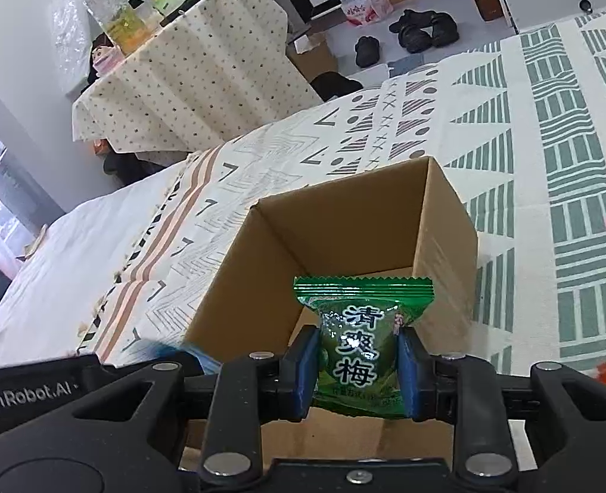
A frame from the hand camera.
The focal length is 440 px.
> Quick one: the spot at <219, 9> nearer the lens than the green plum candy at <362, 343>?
No.
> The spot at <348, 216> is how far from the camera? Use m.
Roughly 0.320 m.
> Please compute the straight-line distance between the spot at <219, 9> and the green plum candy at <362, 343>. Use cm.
Roughly 91.5 cm.
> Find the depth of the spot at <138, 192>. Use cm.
Roughly 93.0 cm.
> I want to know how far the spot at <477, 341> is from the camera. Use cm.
Roughly 26.3 cm.
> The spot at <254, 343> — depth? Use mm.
Roughly 316 mm.
